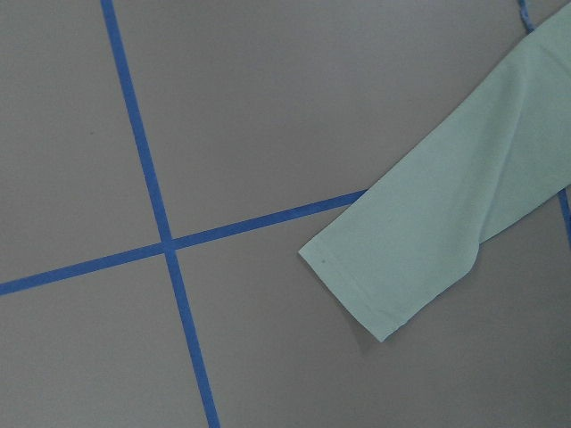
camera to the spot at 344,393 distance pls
397 millimeters
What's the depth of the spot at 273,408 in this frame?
386 millimeters
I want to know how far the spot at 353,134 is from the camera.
399 millimeters
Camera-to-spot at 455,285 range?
415 millimeters
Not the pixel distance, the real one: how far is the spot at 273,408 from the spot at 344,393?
69 millimeters
